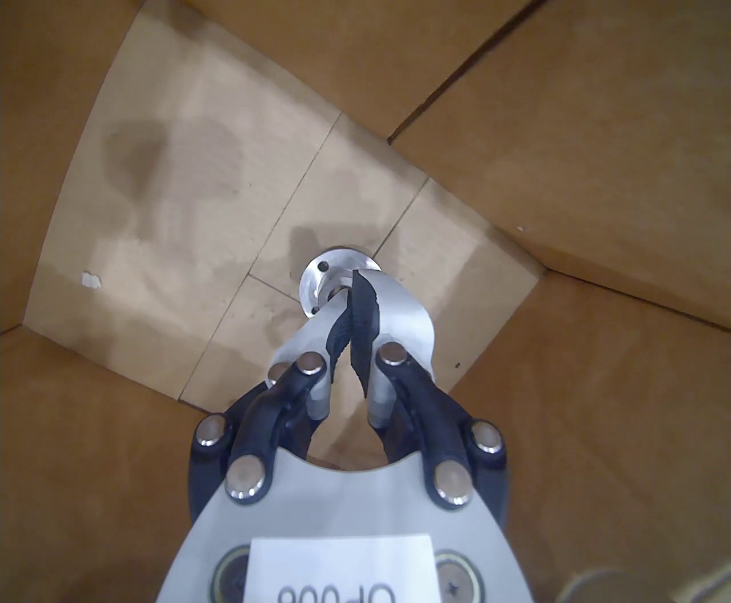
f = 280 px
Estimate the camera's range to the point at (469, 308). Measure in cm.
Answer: 20.2 centimetres.
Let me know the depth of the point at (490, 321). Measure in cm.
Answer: 20.6 centimetres.
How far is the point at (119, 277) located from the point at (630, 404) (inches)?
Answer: 11.1 inches.
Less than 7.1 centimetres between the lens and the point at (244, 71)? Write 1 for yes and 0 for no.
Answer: 0
